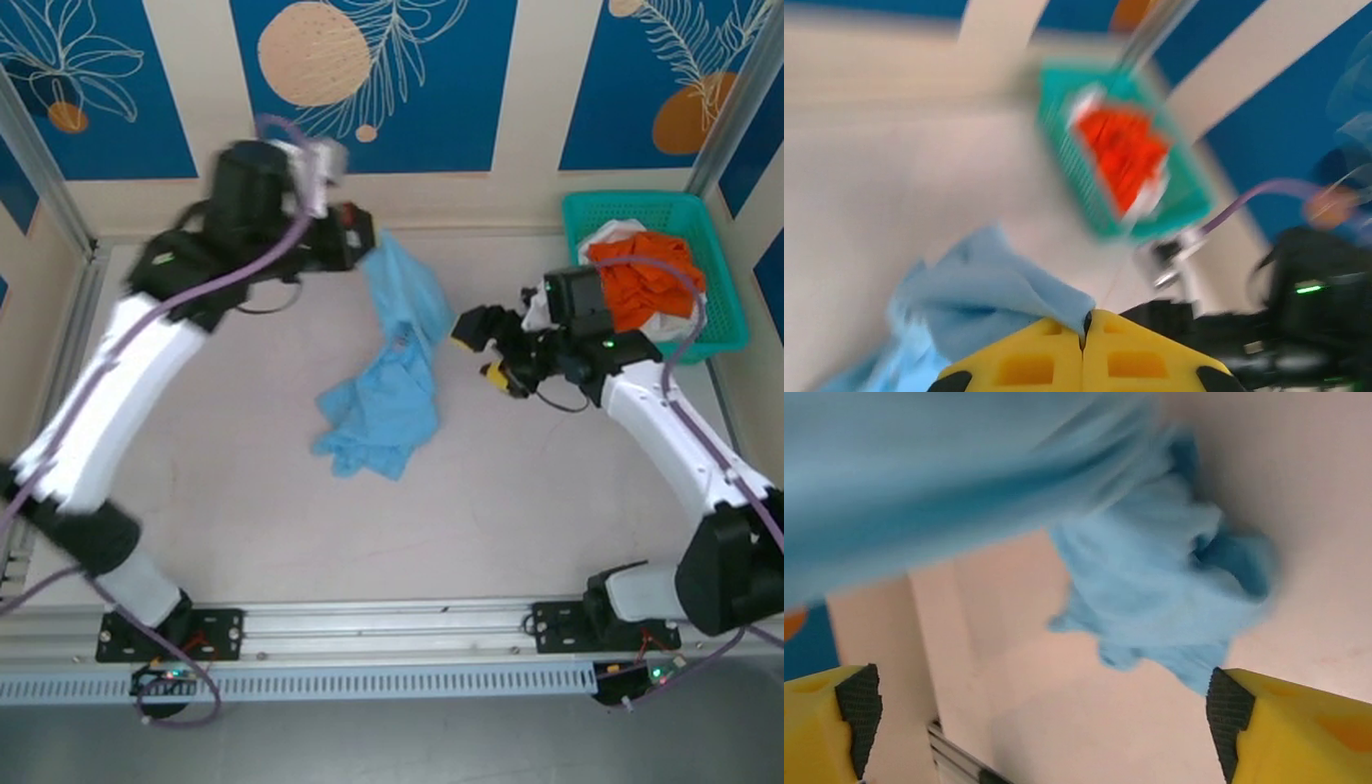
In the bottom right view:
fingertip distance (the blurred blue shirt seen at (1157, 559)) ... 0.15 meters
